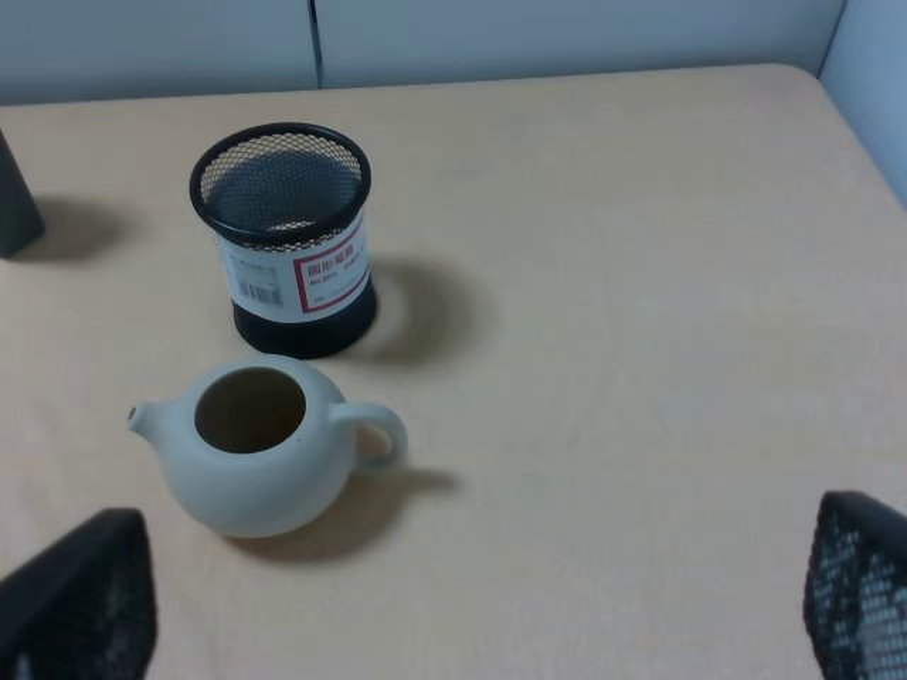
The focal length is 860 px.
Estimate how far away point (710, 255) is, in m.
0.551
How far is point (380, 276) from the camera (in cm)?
53.8
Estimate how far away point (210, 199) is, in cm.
44.0
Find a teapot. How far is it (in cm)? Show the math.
Pixel: (237, 482)
Endpoints: (175, 495), (337, 388)
Size in pixels = √((337 - 175)² + (495 - 388)²) = 194 px
Physical size ≈ 8.4 cm
Depth = focal length · physical size / size in pixels = 860 · 8.4 / 194 = 37.2 cm
